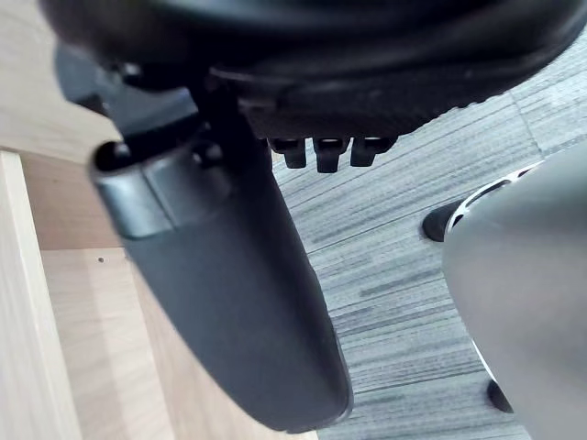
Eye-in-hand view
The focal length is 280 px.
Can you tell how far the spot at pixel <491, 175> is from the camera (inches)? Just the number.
20.0
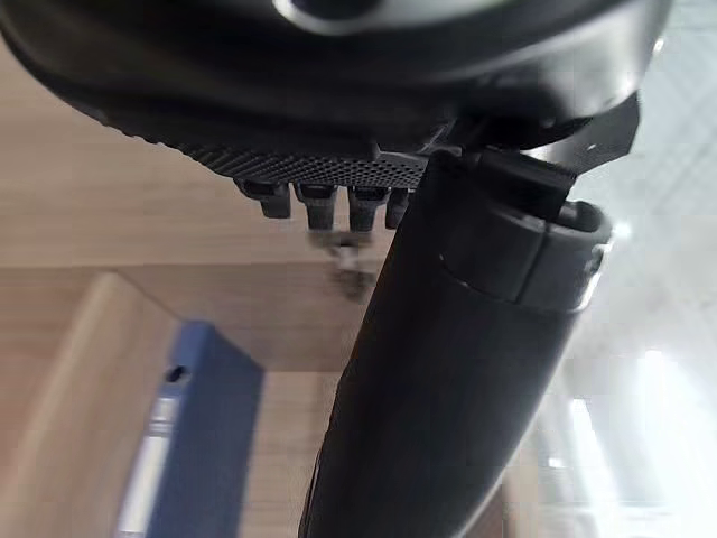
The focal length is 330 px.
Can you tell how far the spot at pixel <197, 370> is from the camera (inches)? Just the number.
17.4
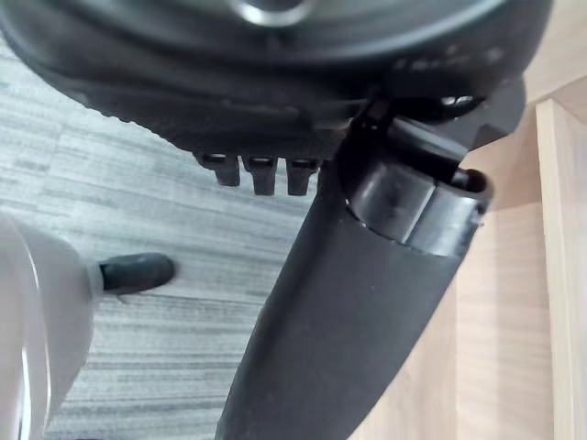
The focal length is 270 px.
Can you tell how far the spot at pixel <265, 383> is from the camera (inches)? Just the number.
2.5
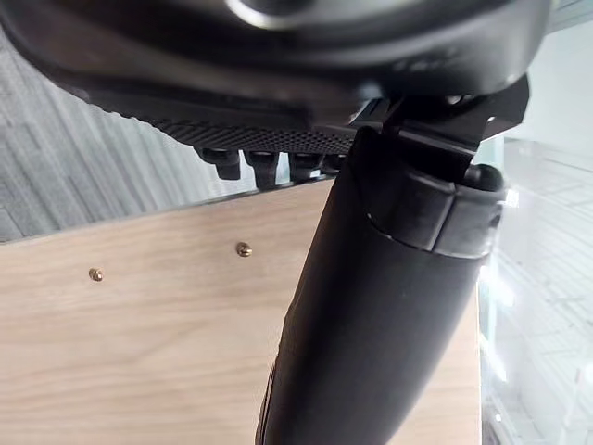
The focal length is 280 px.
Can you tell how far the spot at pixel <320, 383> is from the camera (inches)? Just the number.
2.5
